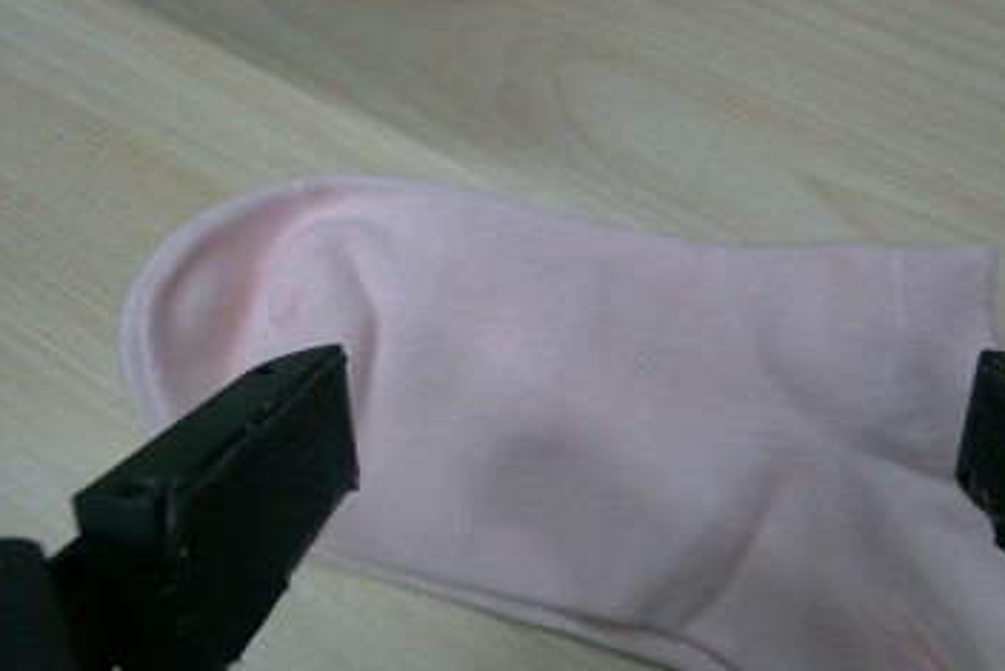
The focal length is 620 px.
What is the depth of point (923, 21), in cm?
16.1
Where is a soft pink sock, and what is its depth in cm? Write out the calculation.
Pixel: (660, 409)
Endpoints: (570, 631), (618, 229)
Span in the image = √((618 − 570)² + (631 − 229)²) = 405 px
Real span ≈ 8.7 cm
Depth = focal length × real span / span in the image = 620 × 8.7 / 405 = 13.3 cm
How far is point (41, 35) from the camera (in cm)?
16.6
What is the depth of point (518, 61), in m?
0.160
